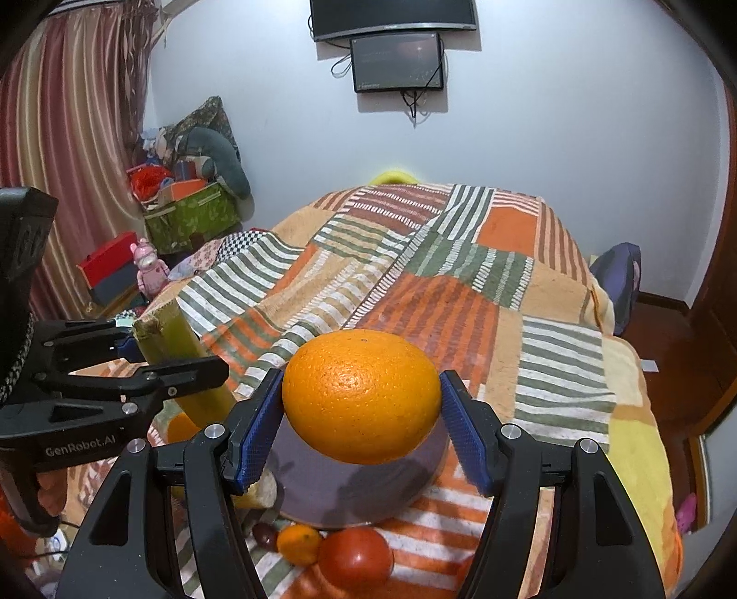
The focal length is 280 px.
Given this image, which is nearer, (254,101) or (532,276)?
(532,276)

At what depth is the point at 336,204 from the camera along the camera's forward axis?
60.4 centimetres

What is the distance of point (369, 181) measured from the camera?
1.349 m

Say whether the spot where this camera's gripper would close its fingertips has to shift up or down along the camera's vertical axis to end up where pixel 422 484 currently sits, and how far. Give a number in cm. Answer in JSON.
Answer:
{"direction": "down", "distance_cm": 10.1}

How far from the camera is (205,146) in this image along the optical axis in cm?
125.5

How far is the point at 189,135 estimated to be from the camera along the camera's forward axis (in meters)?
1.214

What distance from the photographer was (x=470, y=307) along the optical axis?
0.384m

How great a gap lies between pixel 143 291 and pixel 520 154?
1.677 meters

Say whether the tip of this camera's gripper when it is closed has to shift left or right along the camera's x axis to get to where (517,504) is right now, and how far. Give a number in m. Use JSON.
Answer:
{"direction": "right", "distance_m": 0.034}

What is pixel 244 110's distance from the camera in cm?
124.3

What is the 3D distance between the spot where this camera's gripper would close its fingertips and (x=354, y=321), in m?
0.246

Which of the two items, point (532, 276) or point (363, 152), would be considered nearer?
point (532, 276)

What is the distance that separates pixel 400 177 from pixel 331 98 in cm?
53.7

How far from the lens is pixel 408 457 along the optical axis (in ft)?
0.712

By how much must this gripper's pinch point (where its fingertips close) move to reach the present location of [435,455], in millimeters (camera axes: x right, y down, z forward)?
(60, 87, 77)

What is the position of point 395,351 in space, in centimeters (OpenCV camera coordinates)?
(1.3, 1.7, 10.3)

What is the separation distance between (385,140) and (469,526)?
141.3 cm

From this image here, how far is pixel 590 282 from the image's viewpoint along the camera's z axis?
401mm

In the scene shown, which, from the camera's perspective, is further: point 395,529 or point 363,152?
point 363,152

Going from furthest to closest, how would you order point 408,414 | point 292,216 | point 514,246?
point 292,216, point 514,246, point 408,414

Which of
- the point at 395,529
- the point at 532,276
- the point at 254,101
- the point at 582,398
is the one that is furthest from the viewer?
the point at 254,101

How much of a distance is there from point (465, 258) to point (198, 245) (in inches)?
44.52

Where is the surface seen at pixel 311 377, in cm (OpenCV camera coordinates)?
(-1.7, 2.6, 9.8)

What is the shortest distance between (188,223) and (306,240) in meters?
1.135

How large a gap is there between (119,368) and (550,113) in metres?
1.651

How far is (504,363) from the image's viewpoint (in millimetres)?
288

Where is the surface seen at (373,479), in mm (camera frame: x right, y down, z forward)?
(11, 144, 204)
